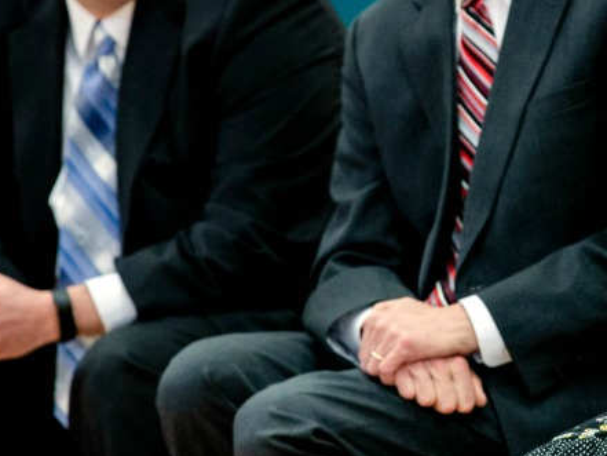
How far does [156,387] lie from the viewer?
243 inches

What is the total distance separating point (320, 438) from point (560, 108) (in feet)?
2.40

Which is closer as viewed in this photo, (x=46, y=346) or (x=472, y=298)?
(x=472, y=298)

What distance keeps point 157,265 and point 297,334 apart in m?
0.36

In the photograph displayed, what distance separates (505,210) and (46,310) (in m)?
1.10

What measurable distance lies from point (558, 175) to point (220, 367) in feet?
2.18

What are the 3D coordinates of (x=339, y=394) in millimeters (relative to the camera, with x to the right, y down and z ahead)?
(59, 272, 5598)

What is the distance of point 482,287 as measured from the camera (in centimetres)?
582

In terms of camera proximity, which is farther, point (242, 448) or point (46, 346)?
point (46, 346)

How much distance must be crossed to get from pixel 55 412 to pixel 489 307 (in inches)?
52.7

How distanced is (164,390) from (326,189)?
3.31 feet

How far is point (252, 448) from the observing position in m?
5.48

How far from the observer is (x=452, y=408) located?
560 centimetres

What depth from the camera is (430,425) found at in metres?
5.59

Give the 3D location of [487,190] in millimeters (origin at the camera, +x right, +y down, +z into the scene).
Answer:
(312, -63, 5770)

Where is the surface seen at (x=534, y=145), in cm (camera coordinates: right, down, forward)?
(39, -14, 575)

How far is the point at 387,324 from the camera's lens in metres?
5.70

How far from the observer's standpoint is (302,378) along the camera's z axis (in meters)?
5.69

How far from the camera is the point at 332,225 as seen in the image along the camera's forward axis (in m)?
6.29

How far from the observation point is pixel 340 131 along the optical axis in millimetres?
6597
